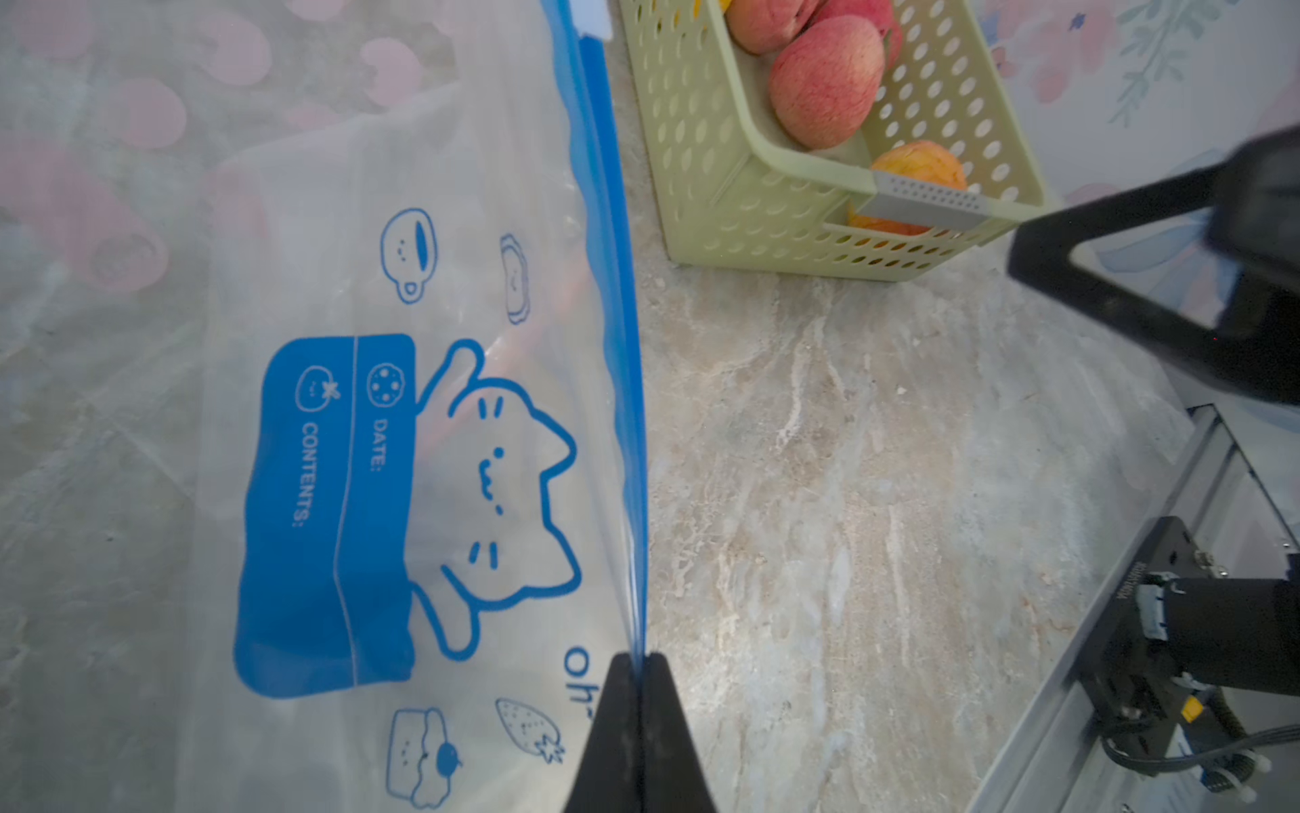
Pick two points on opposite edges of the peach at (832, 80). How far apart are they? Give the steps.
Actual span ≈ 6.0 cm
Edges: (796, 39), (865, 118)
Apparent span = √((865 - 796)² + (118 - 39)²) = 105 px
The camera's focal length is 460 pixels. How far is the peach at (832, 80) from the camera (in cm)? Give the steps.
Distance = focal length · actual span / apparent span = 460 · 6.0 / 105 = 26.3 cm
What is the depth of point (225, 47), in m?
0.174
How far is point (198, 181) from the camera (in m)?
0.165
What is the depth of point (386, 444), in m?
0.166
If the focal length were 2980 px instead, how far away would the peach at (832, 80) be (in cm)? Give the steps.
Distance = focal length · actual span / apparent span = 2980 · 6.0 / 105 = 170.3 cm
